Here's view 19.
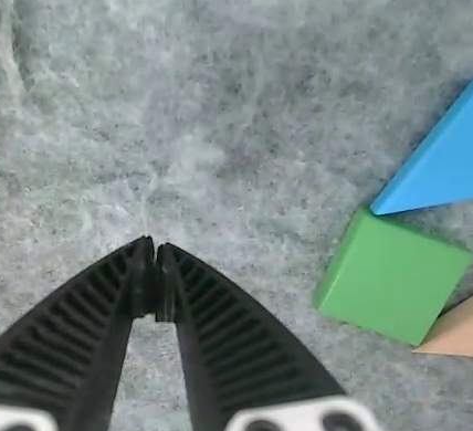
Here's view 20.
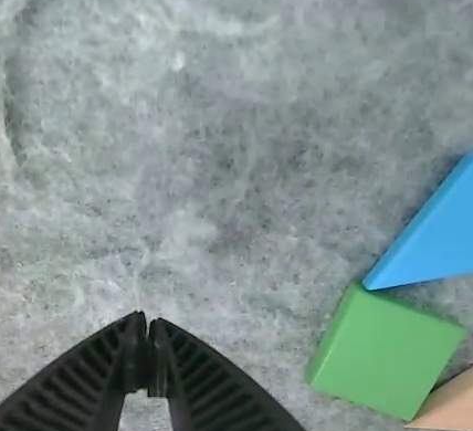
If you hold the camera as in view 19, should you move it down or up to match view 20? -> up
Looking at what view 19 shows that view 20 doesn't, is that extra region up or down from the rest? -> down
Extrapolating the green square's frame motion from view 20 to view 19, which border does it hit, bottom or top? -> top
